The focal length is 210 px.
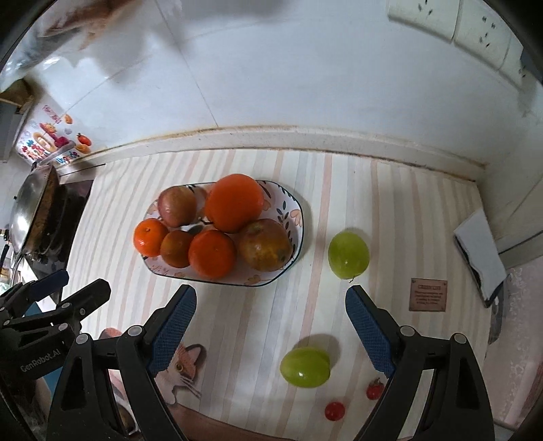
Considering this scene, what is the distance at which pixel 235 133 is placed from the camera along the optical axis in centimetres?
34.2

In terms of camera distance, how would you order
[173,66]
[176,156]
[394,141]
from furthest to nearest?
[176,156]
[394,141]
[173,66]

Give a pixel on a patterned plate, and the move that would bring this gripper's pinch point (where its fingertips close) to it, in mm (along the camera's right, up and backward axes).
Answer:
(299, 217), offset (37, 54, -151)

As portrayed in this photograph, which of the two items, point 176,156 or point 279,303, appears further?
point 176,156

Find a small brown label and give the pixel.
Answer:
[428,294]

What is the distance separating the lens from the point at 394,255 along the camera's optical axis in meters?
0.265

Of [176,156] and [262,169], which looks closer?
[262,169]

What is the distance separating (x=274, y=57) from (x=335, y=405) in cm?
45.9

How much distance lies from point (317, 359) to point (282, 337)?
0.211 feet

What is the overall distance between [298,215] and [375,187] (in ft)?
0.469

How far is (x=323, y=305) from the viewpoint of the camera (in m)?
0.261

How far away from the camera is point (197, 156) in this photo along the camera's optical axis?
391 millimetres

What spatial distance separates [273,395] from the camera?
0.737 feet

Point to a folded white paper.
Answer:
(480, 251)

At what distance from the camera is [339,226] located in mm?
295

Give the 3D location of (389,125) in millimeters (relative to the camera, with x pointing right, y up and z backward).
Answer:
(188, 166, -264)

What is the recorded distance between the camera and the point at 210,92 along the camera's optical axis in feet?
0.881

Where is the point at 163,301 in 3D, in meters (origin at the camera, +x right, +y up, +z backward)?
(-0.175, -0.116, -0.297)

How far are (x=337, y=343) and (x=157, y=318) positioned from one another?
23.9 cm

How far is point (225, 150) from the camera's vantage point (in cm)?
38.3
